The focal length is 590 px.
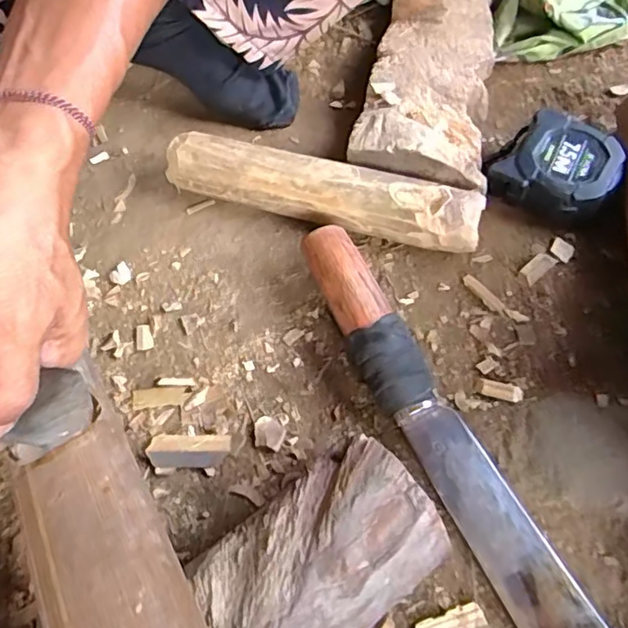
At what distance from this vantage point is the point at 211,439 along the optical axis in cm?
37.9

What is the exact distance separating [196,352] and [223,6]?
29.5 cm

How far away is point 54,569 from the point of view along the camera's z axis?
0.823 ft

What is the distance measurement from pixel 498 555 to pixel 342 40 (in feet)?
1.687

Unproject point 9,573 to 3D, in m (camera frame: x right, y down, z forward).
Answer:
(-0.170, 0.141, 0.341)

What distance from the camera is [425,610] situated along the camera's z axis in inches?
13.09

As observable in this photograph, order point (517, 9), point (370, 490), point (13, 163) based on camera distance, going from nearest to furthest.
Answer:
point (13, 163), point (370, 490), point (517, 9)

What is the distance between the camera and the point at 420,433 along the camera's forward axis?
36.6 centimetres

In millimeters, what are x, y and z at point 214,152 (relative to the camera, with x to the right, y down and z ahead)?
(-79, -128, 447)

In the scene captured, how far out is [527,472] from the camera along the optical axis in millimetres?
354

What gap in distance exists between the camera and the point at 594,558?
34.0 cm

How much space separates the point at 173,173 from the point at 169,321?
0.403ft

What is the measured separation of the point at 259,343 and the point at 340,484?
0.133 meters

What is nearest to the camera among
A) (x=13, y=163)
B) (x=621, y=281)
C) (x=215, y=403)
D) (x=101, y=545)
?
(x=13, y=163)

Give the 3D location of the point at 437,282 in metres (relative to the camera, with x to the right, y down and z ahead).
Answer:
(0.088, -0.025, 0.437)

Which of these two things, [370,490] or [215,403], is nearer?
[370,490]

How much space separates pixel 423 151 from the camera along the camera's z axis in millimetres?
438

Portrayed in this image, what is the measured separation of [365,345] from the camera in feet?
1.227

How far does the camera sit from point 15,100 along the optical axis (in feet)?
0.717

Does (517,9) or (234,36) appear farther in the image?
(517,9)

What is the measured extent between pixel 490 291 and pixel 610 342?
81mm

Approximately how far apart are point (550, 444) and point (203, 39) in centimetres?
43.5

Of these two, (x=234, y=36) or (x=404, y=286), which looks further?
(x=234, y=36)
